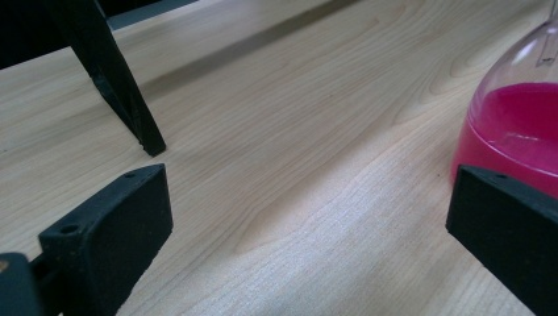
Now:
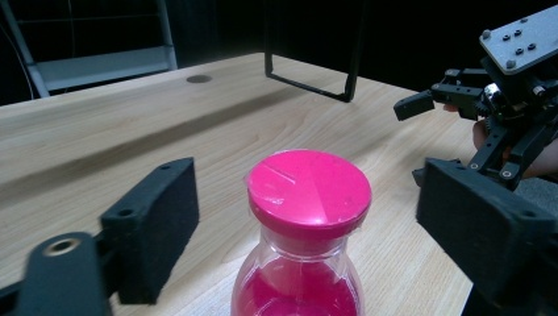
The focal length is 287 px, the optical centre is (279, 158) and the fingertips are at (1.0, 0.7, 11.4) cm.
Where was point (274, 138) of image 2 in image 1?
[397, 19]
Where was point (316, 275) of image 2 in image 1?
out of view
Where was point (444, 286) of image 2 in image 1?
out of view
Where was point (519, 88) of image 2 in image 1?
out of view
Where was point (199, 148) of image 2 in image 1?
[316, 37]
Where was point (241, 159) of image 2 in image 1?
[369, 40]
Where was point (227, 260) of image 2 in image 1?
[399, 121]
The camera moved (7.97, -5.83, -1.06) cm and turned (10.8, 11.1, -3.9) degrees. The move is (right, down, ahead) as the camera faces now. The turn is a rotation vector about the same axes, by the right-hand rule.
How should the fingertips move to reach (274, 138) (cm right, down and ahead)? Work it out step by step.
Same point in image 1: (397, 19)
Lens distortion: small
With the camera's turn undone = (397, 19) rotated by (-10.8, -11.1, 3.9) degrees = (337, 92)
Shift in x = 337 - 274 = 63 px
Pixels from centre = 337 - 279 = 58 px
Depth = (focal length * move right - pixels from centre * move ahead) / shift = (287 * 7.97 - 58 * (-1.06)) / 63 = (2287.39 - (-61.48)) / 63 = 2348.87 / 63 = 37.3 cm
Right of the camera = (x - centre x) * depth / focal length = (274 - 279) * 37.3 / 287 = -0.6 cm
Down from the camera = (y - centre y) * depth / focal length = (138 - 158) * 37.3 / 287 = -2.6 cm
Offset = (right, down, depth) - fingertips = (-0.6, -2.6, 37.3) - (1.0, 0.7, 11.4) = (-1.6, -3.3, 25.9) cm
Is that point where the fingertips would close? no
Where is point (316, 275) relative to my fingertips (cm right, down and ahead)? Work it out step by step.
Same point in image 1: out of view, so can't triangulate
Estimated depth ≈ 10.1 cm
Right of the camera = (x - centre x) * depth / focal length = (316 - 279) * 10.1 / 287 = 1.3 cm
Down from the camera = (y - centre y) * depth / focal length = (275 - 158) * 10.1 / 287 = 4.1 cm
Offset = (right, down, depth) - fingertips = (1.3, 4.1, 10.1) - (1.0, 0.7, 11.4) = (0.3, 3.4, -1.3) cm
Is that point where the fingertips would close? no
